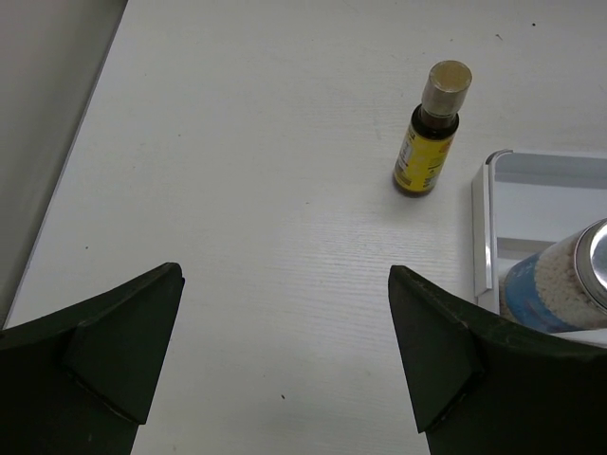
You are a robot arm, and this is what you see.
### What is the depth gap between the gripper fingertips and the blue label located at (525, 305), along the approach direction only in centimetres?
4.6

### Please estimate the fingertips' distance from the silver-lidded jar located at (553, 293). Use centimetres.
18.4

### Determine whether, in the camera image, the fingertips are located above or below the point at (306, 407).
above

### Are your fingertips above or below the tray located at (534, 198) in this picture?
below

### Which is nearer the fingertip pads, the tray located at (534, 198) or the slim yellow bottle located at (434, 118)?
slim yellow bottle

